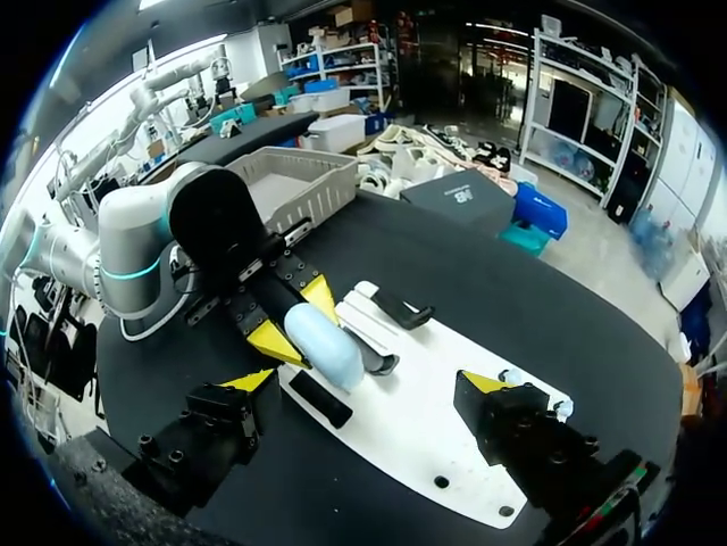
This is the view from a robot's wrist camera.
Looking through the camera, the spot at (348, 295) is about 29 cm away.
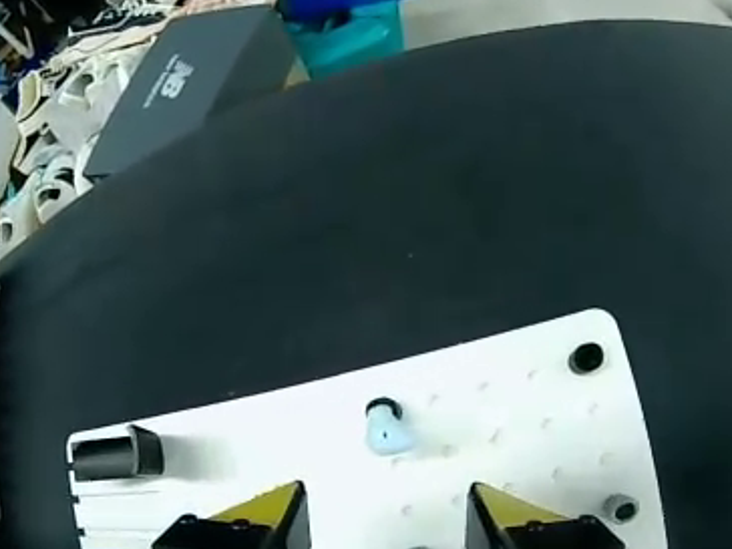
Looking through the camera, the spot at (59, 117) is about 60 cm away.
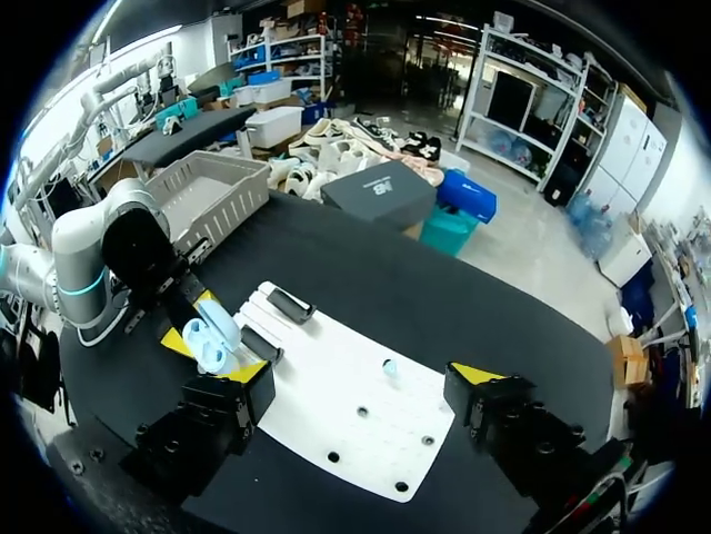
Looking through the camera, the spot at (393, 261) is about 35 cm away.
